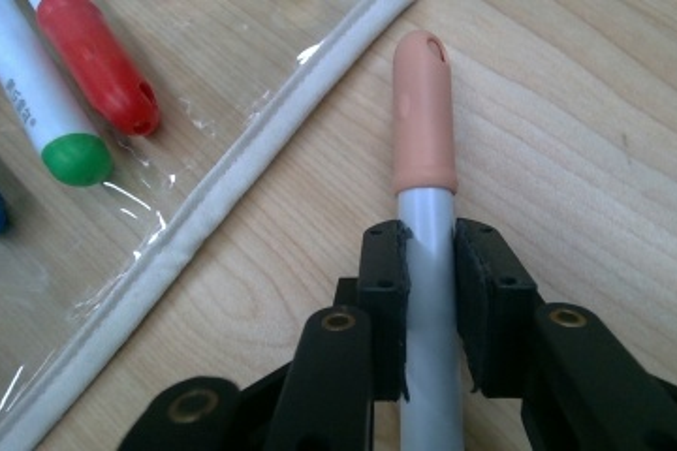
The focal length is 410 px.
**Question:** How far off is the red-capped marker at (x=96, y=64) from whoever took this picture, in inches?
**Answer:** 4.5 in.

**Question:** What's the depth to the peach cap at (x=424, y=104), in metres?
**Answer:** 0.092 m.

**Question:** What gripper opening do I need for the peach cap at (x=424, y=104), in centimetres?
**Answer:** 1.3 cm.

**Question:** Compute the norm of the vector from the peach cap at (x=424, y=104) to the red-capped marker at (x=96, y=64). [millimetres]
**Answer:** 95 mm.

